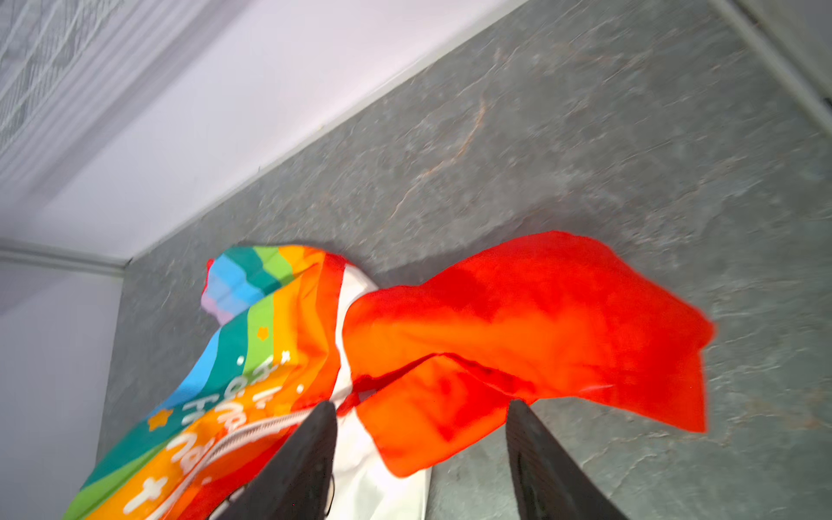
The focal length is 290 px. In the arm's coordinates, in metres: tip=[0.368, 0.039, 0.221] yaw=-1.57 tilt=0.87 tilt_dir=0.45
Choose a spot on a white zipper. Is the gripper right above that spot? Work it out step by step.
White zipper: pixel (251, 434)
Going straight down, the gripper lands at: (507, 375)
Offset right in the image ≈ -0.267 m
Offset up in the image ≈ -0.064 m
Image right, in the arm's axes = (cos(yaw), sin(yaw)) = (cos(-1.57), sin(-1.57)) = (0.001, -1.000)
Image up, in the arm's axes = (-sin(yaw), cos(yaw)) = (1.000, 0.001)
Move = offset right × image right + offset up × image up = -0.267 × (0.001, -1.000) + (-0.064) × (1.000, 0.001) = (-0.064, 0.267) m
New position = tip + move = (0.368, 0.039) + (-0.064, 0.267) = (0.304, 0.306) m
Distance to move = √((-0.064)² + 0.267²) = 0.275 m
Lined up (within 0.02 m)? 0.275 ≥ 0.02, so no
